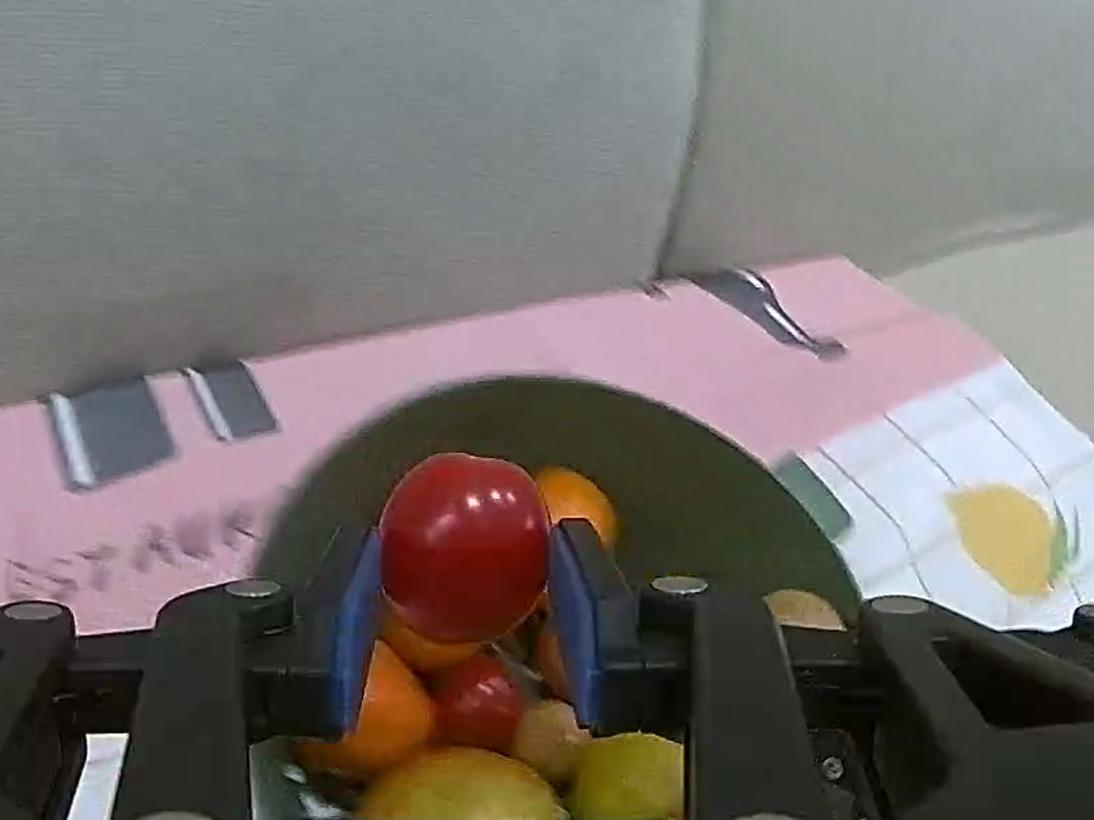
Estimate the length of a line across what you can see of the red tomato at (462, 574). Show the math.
Physical span ≈ 2.6 cm
Endpoints: (462, 454), (462, 641)
Span in the image = 641 - 454 = 187 px
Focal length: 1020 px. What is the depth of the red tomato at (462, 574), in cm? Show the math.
Depth = focal length * physical span / span in the image = 1020 * 2.6 / 187 = 14.2 cm
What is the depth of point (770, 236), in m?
0.505
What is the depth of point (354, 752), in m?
0.245
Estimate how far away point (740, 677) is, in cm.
8.1
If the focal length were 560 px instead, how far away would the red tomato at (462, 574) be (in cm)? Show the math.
Depth = focal length * physical span / span in the image = 560 * 2.6 / 187 = 7.8 cm
